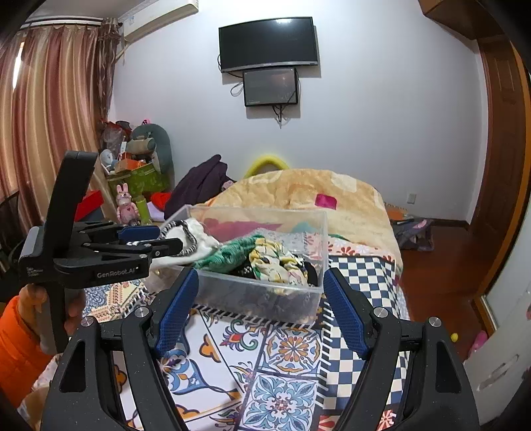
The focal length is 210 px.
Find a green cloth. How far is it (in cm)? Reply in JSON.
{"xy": [233, 253], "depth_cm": 21.5}
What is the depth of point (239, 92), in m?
1.37
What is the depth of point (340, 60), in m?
1.08
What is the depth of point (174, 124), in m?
1.59
